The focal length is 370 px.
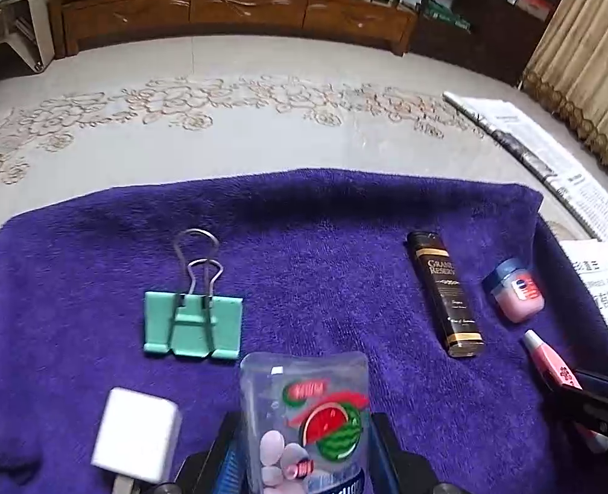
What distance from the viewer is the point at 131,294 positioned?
0.161m

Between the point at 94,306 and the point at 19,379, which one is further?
the point at 94,306

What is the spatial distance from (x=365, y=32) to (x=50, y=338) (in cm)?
209.2

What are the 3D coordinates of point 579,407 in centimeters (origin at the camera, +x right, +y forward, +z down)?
(14.6, 14.1, 7.4)

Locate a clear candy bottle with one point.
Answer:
(306, 459)

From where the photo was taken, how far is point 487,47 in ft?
6.608

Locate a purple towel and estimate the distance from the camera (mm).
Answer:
(324, 248), 203 mm

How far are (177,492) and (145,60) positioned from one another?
168.7 centimetres

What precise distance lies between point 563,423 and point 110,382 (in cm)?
23.9

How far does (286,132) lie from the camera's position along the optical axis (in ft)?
0.948

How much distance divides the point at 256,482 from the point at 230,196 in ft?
0.433

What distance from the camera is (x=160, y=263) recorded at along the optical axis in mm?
174

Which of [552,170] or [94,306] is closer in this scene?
[94,306]

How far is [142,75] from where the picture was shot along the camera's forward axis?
1.251 metres

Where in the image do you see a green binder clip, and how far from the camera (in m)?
(193, 323), 0.145 m

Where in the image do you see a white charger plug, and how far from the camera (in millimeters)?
(136, 444), 99 millimeters

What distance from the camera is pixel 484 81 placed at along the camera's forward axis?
2.094 metres

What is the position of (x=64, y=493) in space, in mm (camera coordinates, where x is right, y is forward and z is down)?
(-96, 98, 90)

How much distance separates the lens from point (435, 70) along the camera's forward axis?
74.58 inches

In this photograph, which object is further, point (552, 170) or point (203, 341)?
point (552, 170)

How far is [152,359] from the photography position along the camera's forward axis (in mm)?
144
